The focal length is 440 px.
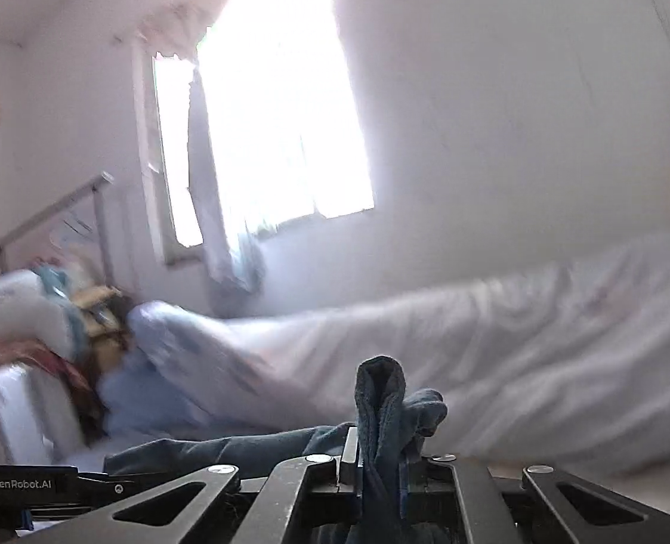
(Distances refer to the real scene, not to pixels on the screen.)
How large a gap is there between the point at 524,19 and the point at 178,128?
1.415 meters

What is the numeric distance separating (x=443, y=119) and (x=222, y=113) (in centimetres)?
81.1

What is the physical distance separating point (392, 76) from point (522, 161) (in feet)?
1.685

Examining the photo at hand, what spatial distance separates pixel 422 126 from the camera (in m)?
1.384

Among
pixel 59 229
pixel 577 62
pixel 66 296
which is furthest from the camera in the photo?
pixel 59 229

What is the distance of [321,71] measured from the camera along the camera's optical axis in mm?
1562

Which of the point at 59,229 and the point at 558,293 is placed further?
the point at 59,229

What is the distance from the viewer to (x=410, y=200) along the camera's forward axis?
4.647 feet

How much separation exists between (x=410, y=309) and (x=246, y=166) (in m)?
0.943

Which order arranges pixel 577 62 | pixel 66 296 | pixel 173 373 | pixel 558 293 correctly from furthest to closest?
1. pixel 66 296
2. pixel 577 62
3. pixel 173 373
4. pixel 558 293

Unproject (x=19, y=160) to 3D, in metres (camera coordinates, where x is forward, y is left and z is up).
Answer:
(2.131, 1.886, 0.733)

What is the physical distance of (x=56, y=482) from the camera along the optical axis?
23.8 centimetres

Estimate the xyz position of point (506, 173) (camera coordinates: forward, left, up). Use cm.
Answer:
(129.4, -52.2, 31.8)

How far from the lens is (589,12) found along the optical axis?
113.4 centimetres

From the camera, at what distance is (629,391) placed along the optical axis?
532 millimetres

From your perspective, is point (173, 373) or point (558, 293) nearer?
point (558, 293)

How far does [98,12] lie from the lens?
1.878m

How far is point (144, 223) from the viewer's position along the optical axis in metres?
1.808

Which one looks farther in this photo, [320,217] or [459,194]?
[320,217]

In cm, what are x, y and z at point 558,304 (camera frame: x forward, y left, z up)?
(84.3, -46.0, -5.8)

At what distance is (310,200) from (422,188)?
0.441m

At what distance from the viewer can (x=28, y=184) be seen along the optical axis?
209.4 centimetres

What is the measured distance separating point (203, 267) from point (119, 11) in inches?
58.01
